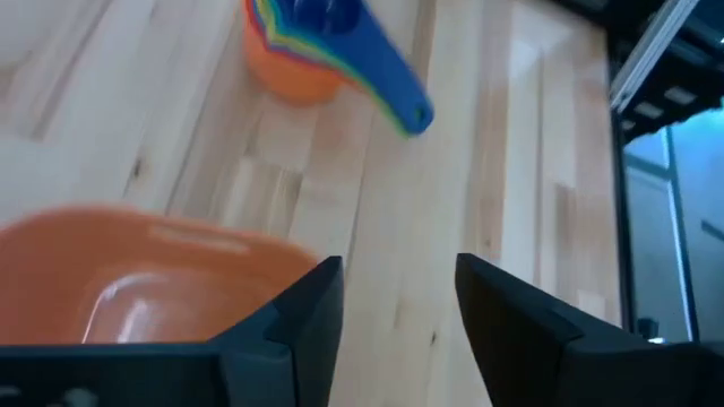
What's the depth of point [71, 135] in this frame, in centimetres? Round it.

22 cm.

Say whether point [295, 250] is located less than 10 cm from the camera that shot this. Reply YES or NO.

NO.

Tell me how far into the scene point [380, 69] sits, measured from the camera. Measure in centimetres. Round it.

24 cm.

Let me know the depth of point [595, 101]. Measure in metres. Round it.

0.44 m.

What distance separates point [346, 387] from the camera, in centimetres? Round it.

24 cm.

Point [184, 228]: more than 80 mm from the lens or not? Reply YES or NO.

YES.

